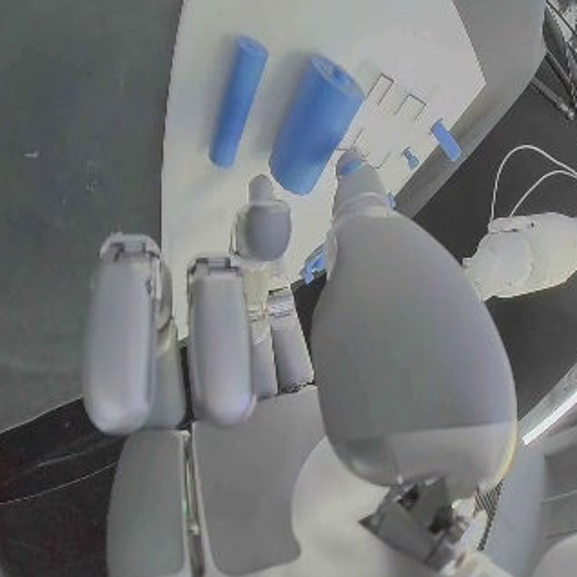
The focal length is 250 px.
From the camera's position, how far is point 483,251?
1.075 feet

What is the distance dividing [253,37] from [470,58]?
0.248m

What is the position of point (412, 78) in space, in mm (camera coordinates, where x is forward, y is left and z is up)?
(149, -99, 134)

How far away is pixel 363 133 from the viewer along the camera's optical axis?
0.156 metres

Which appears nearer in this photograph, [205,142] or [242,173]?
[205,142]

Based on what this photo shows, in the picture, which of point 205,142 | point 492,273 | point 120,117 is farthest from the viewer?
point 492,273

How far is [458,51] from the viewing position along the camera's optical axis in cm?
14.3

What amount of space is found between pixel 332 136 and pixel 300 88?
0.026 meters

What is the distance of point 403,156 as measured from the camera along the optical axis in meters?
0.260

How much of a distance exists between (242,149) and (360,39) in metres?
0.086

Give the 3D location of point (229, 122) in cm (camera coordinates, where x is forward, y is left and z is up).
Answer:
(9.5, 2.7, 5.7)

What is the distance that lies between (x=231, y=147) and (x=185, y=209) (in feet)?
0.179

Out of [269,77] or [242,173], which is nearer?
[269,77]

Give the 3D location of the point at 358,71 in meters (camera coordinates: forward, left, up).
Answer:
(0.121, -0.041, 0.107)

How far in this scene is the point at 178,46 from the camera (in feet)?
0.225

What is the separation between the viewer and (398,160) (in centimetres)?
25.8

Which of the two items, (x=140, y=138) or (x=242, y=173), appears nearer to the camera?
(x=140, y=138)

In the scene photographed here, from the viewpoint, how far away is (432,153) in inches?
13.74

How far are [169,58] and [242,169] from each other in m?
0.074

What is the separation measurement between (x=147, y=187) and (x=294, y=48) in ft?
0.318

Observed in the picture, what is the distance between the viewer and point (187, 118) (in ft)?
0.316

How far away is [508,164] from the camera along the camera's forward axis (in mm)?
499

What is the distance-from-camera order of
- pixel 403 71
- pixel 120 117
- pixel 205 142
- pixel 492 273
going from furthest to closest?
pixel 492 273, pixel 403 71, pixel 205 142, pixel 120 117
